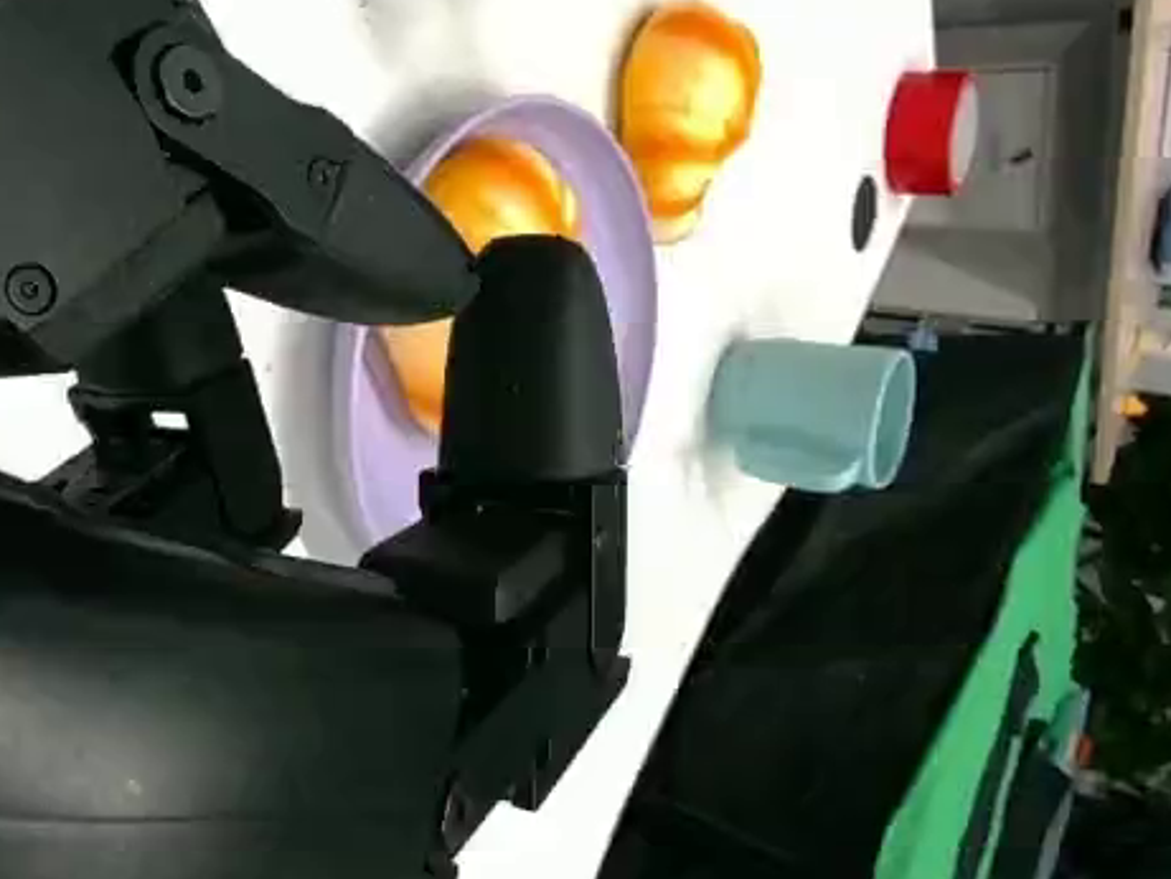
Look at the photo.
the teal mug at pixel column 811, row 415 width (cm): 11.0
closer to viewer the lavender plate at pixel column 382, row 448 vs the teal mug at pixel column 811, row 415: lavender plate
